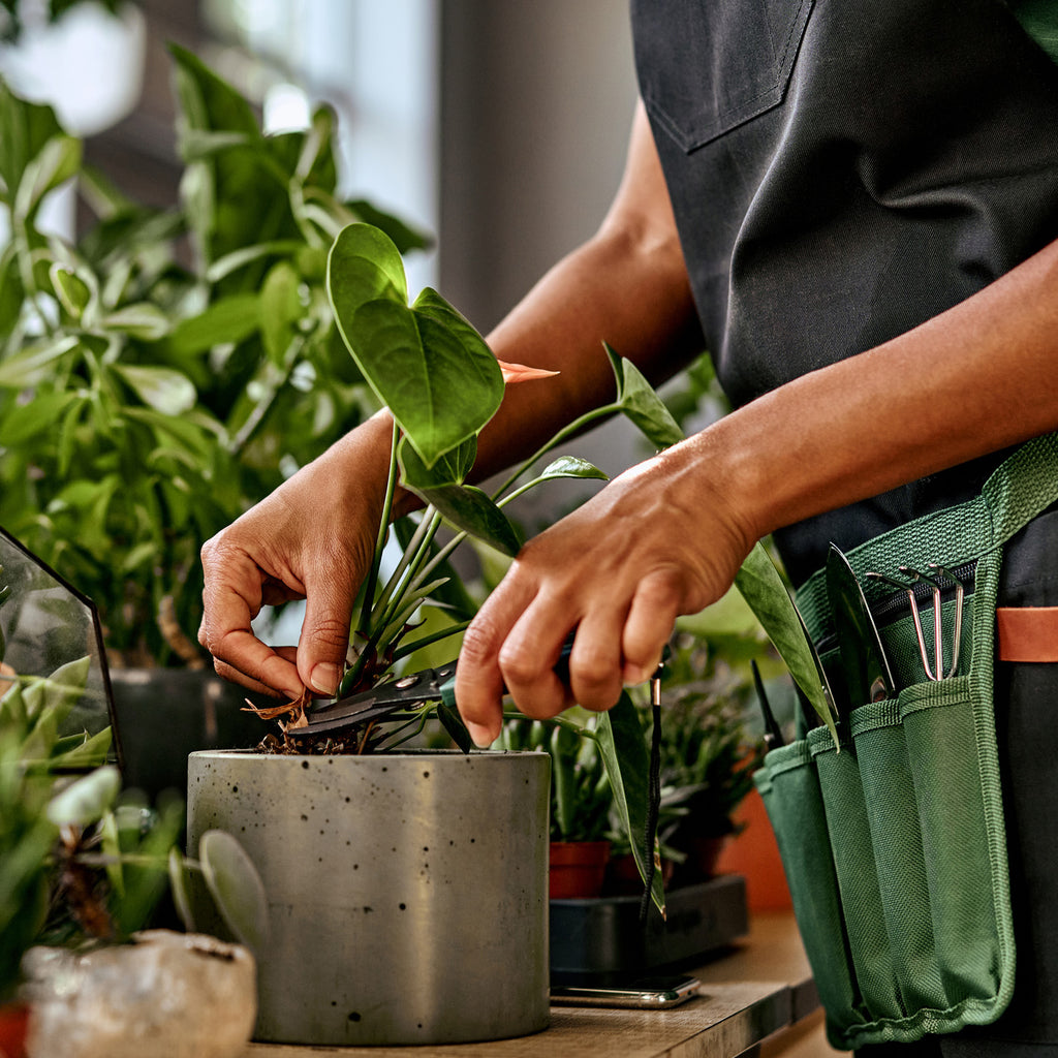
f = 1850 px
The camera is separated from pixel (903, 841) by eighty-nine centimetres.
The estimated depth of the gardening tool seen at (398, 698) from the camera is eighty-two centimetres.
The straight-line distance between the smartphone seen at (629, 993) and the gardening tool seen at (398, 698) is twenty centimetres.
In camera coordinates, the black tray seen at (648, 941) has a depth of one hundred two centimetres.
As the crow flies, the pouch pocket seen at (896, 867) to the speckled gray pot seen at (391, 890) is twenty-six centimetres.
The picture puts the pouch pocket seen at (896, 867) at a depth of eighty-nine centimetres.
